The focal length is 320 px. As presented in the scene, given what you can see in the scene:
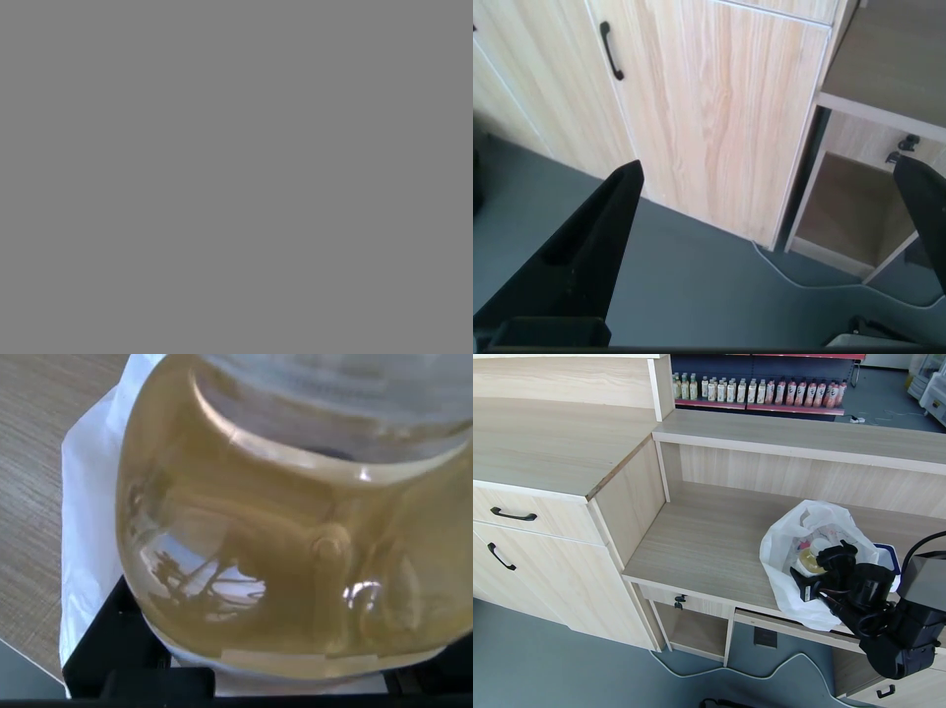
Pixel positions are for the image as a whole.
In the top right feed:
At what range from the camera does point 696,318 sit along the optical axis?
1000mm

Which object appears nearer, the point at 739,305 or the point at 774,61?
the point at 774,61

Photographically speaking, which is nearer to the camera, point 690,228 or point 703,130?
point 703,130

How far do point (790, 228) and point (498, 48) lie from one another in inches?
38.28

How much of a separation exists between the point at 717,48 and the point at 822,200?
69.5 centimetres

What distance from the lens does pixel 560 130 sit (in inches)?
42.18

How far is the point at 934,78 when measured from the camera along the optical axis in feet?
1.817

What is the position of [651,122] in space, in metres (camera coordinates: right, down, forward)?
(-0.141, -0.133, 0.804)

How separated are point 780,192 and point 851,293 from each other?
502mm

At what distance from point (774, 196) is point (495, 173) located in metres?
1.181

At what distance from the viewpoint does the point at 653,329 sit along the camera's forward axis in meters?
0.986

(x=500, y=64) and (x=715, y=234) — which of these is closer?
(x=500, y=64)

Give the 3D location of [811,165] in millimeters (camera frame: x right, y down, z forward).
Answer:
(257, -28, 802)

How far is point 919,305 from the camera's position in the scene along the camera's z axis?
978 millimetres

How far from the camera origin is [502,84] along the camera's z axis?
103.3 cm

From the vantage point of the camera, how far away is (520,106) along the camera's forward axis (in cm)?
108.3

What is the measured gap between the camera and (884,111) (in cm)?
50.6

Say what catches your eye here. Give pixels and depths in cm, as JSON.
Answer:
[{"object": "pale wooden cabinet door", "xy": [717, 99], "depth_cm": 65.0}]
